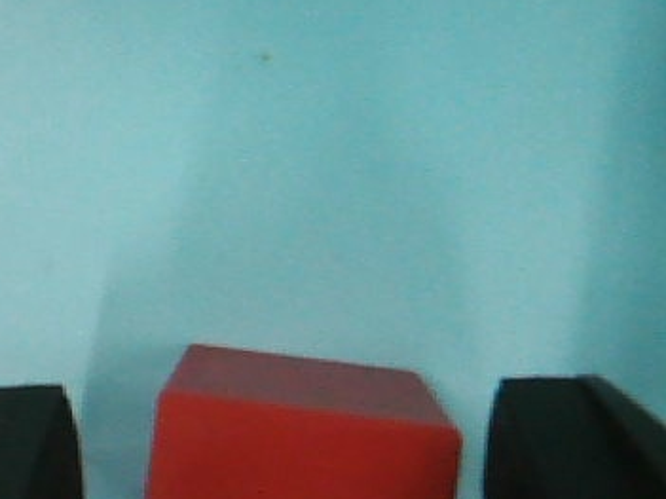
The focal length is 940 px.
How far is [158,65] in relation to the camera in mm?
145

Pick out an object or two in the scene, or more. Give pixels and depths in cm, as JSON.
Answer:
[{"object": "bin", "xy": [236, 54], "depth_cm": 14.5}]

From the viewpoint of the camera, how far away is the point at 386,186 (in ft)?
0.485

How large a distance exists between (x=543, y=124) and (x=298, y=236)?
4.2 cm

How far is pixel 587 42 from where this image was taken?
0.149m

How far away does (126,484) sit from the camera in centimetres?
14.8

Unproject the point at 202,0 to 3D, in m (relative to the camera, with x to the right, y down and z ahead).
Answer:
(-0.021, -0.039, 0.144)

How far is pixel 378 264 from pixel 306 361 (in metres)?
0.019

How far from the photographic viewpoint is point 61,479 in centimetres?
10.8

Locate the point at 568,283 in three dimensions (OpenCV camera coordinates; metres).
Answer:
(0.037, 0.005, 0.151)

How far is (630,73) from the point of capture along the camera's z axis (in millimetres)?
150

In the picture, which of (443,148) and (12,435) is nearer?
(12,435)

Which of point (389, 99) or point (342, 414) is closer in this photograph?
point (342, 414)

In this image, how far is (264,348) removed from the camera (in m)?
0.148

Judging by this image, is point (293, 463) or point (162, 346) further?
point (162, 346)

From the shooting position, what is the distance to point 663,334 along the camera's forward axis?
0.497 ft
